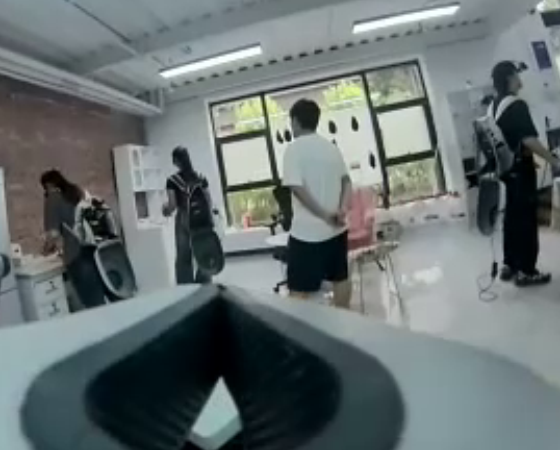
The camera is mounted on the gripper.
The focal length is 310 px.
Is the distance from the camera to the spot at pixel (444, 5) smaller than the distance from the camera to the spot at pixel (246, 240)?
yes
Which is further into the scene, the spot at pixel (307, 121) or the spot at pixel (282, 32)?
My answer is the spot at pixel (282, 32).
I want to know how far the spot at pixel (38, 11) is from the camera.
Estimated at 1.82 metres.
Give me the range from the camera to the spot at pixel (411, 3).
I'd say 3.18 metres.
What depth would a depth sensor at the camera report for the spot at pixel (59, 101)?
I'd estimate 2.95 metres.
